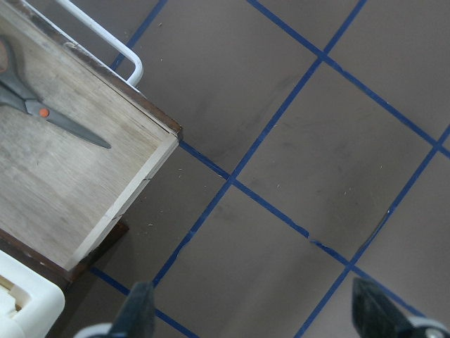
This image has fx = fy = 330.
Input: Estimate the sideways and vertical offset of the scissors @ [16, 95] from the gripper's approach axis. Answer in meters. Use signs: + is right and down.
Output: (-0.249, -0.119)
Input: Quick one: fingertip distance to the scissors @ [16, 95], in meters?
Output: 0.351
